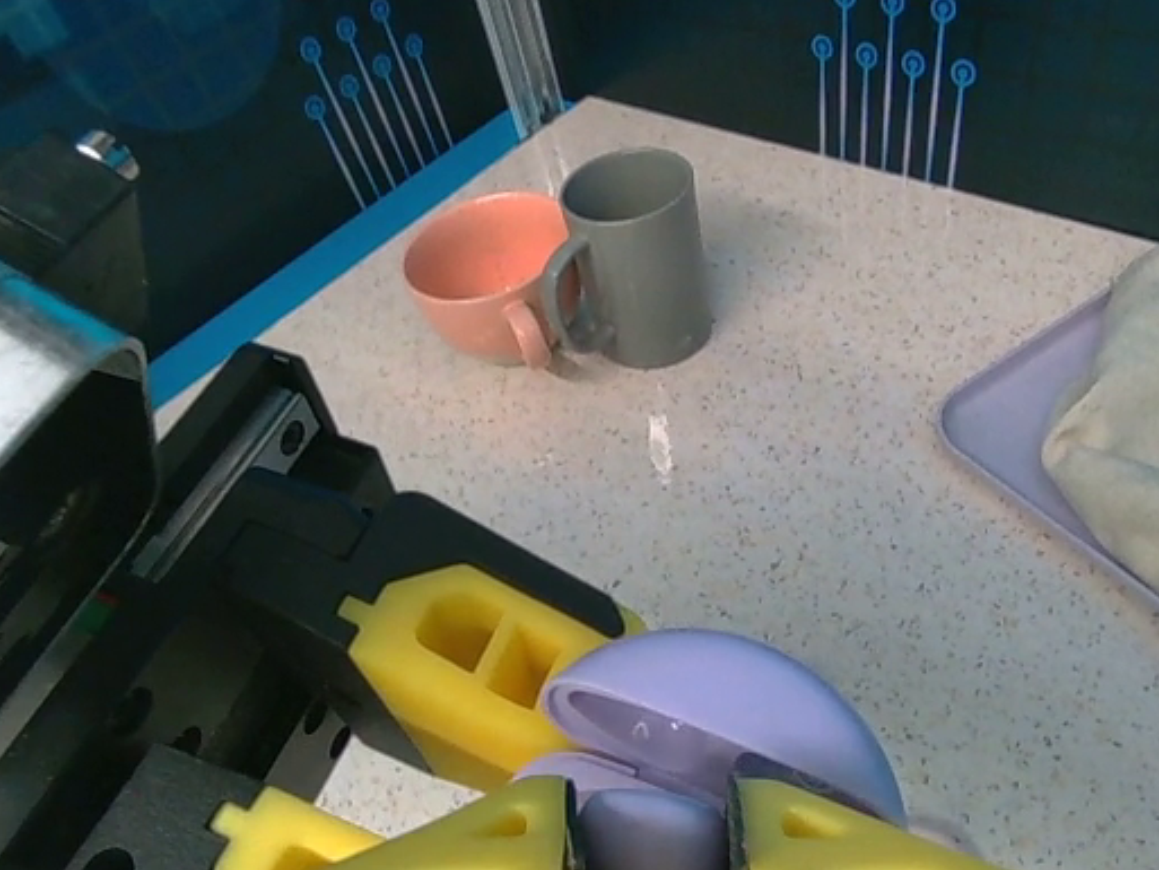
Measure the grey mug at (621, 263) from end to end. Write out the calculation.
Actual size ≈ 13.2 cm
Endpoints: (611, 153), (631, 367)
Size in pixels = √((631 − 611)² + (367 − 153)²) = 215 px
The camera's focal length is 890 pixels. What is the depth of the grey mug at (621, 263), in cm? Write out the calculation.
Depth = focal length × actual size / size in pixels = 890 × 13.2 / 215 = 54.6 cm
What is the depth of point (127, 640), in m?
0.12
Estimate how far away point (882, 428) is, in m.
0.52
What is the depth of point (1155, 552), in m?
0.41
